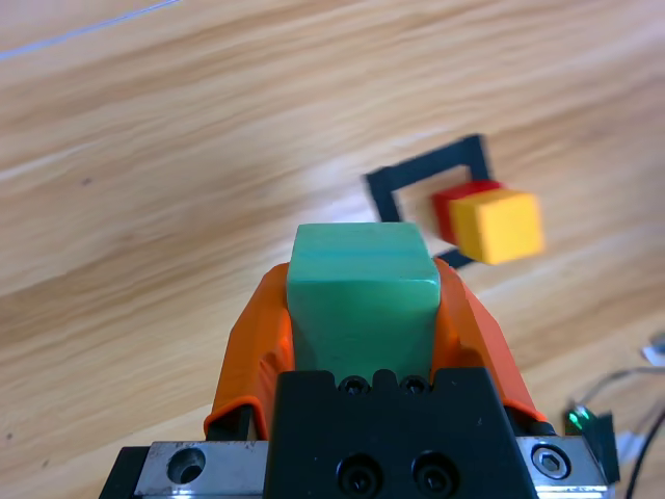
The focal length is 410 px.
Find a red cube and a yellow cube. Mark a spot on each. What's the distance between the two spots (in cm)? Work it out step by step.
Red cube: at (442, 200), depth ≈ 31.2 cm
Yellow cube: at (497, 229), depth ≈ 25.5 cm
Offset in the image plane ≈ 3.2 cm
Depth offset = 31.2 − 25.5 = 5.7 cm
Distance = √(offset in the image plane² + depth offset²) = √(3.2² + 5.7²) = 6.5 cm
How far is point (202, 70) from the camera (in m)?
0.283
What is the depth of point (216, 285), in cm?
31.5
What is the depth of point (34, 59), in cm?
26.5
